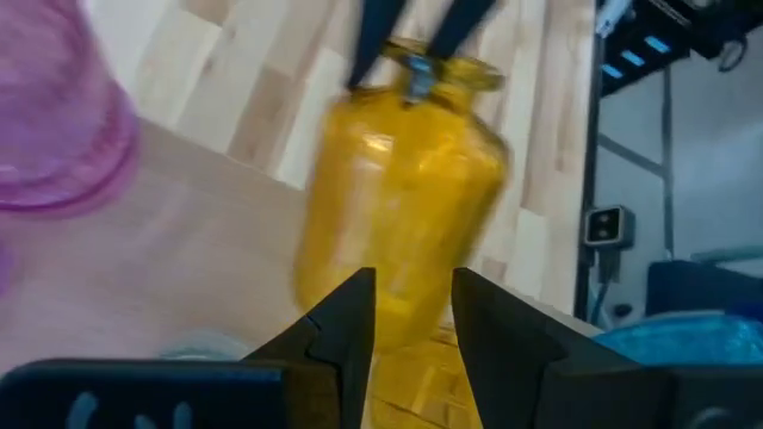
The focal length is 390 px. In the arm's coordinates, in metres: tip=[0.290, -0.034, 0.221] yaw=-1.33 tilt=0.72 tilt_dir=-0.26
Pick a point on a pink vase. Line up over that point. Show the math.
Pink vase: pixel (67, 117)
Spot straight below the gripper: (411, 286)
Gap right in the picture ~ -0.095 m
Gap up in the picture ~ 0.043 m
Picture right, in the arm's axes = (cos(yaw), sin(yaw)) = (cos(-1.33), sin(-1.33)) = (0.238, -0.971)
Picture up, in the arm's axes = (-sin(yaw), cos(yaw)) = (0.971, 0.238)
Move = gap right * picture right + gap up * picture up = -0.095 * (0.238, -0.971) + 0.043 * (0.971, 0.238) = (0.019, 0.102) m
Target = tip + move = (0.290, -0.034) + (0.019, 0.102) = (0.309, 0.068) m
Length of the move = sqrt(0.019**2 + 0.102**2) = 0.104 m
Lined up before moving (within 0.02 m)? 0.104 >= 0.02, so no
